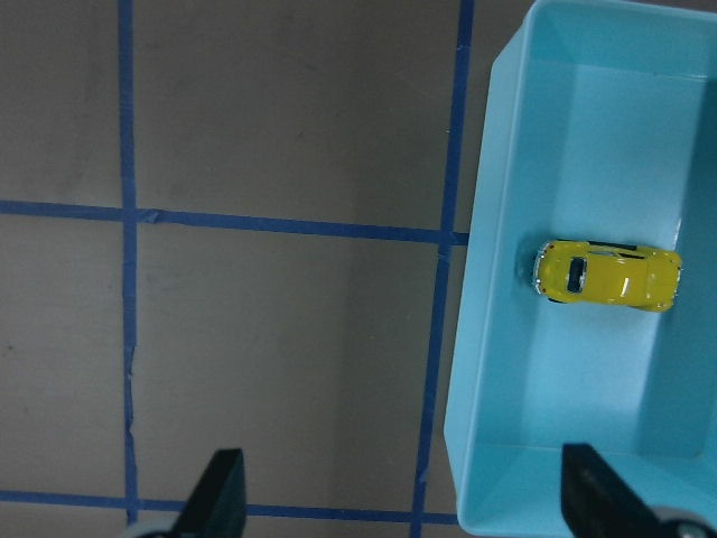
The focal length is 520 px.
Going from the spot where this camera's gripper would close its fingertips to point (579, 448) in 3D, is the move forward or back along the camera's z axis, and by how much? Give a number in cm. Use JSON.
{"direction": "back", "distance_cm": 2.2}

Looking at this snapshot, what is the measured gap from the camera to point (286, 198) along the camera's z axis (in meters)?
0.39

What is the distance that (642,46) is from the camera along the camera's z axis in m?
0.33

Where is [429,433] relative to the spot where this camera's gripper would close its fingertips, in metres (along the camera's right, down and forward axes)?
(0.042, 0.078, 0.267)

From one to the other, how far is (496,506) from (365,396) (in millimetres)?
126

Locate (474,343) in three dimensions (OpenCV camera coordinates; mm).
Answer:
(70, 50, 331)

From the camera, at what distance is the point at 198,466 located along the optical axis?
16.88 inches

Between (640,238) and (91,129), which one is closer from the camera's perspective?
(91,129)

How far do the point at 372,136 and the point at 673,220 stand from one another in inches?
9.43

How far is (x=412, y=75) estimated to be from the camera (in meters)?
0.37

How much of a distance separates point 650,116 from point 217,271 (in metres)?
0.34

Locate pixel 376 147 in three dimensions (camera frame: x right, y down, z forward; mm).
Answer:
(9, -87, 382)

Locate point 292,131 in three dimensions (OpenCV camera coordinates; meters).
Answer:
(-0.053, -0.098, 0.378)

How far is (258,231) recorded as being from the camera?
39.2 centimetres

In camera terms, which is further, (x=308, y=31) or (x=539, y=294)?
(x=539, y=294)

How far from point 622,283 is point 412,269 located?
0.15 m

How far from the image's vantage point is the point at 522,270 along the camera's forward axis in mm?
401

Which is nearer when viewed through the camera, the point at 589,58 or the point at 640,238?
the point at 589,58

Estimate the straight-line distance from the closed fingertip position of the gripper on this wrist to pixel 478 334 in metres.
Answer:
0.17

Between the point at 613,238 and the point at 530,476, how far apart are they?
19.3 cm

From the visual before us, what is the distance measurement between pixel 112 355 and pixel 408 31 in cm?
33.3

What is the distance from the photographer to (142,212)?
387 millimetres

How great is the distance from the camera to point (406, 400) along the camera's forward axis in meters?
0.42

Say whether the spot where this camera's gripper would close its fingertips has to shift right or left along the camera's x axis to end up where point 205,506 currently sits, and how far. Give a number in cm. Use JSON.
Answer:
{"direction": "left", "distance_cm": 4.6}

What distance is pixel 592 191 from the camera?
0.39 m
